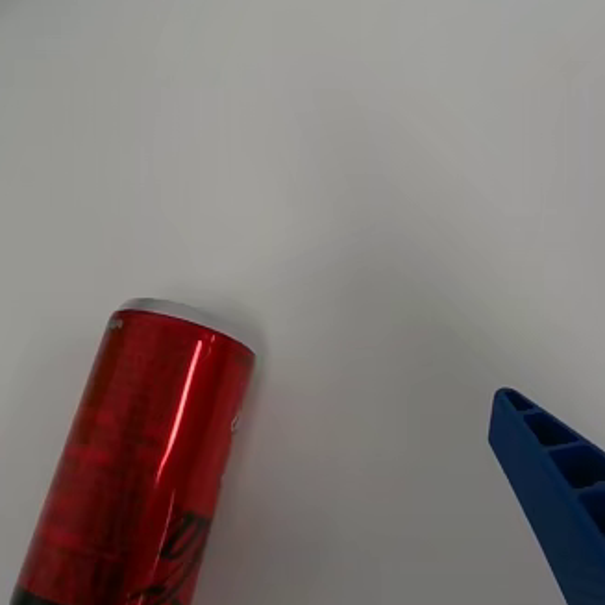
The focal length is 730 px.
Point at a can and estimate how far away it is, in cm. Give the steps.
Pixel: (135, 491)
Edge pixels: (58, 465), (216, 513)
Span in the image = √((216 − 58)² + (513 − 465)²) = 165 px
Actual span ≈ 5.0 cm
Distance = focal length × actual span / span in the image = 730 × 5.0 / 165 = 22.1 cm
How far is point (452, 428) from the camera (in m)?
0.241
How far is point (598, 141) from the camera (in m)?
0.276
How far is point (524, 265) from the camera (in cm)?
26.1
